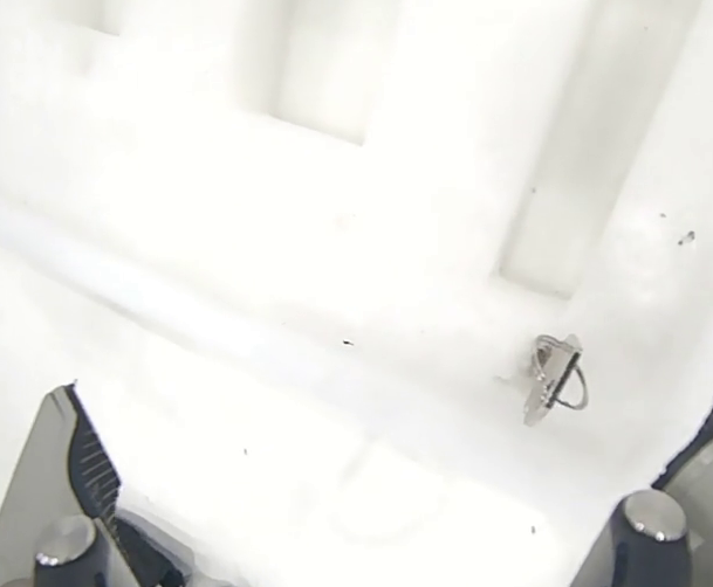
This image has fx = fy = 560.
Prompt: Estimate the true distance between the white foam block at 473,112 and the small silver key at 552,371. Give it in centimeters. Round it.
Response: 7cm

Prompt: The white foam block at 473,112 and the surface at 265,329: which is further from the camera?
Response: the surface at 265,329

Prompt: How far away does the small silver key at 552,371 sit from the point where this was shot (centimeters)? Round it.
Response: 15cm

Prompt: camera distance: the surface at 33,392 less than the surface at 324,36?
Response: no

Prompt: Distance from camera: which is greater, the surface at 192,577 or the surface at 699,103?
Response: the surface at 192,577

